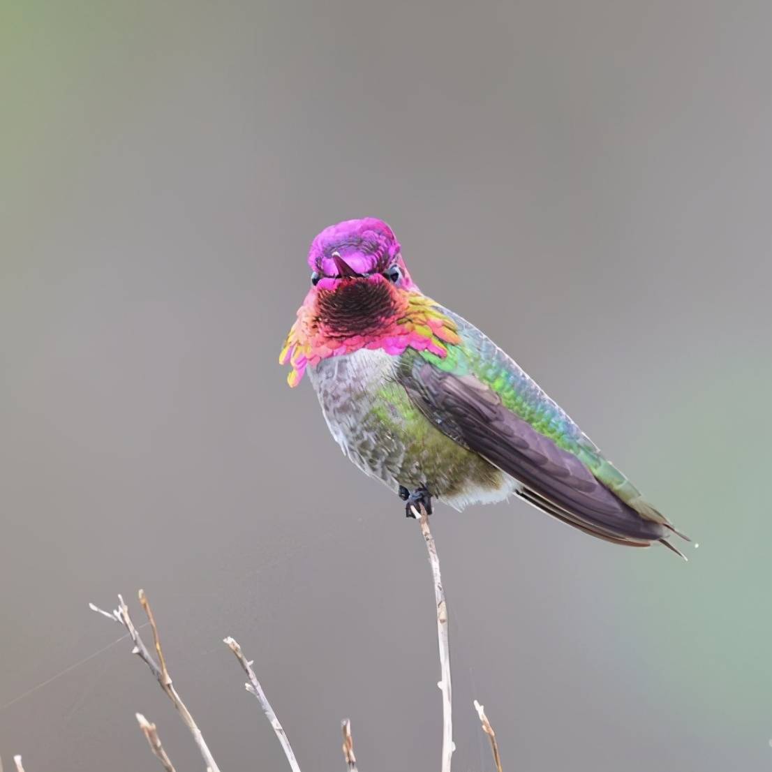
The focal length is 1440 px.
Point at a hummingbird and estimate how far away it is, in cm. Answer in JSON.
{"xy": [443, 399], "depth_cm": 22.8}
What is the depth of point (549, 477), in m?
0.23
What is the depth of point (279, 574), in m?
0.27
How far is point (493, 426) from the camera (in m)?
0.23
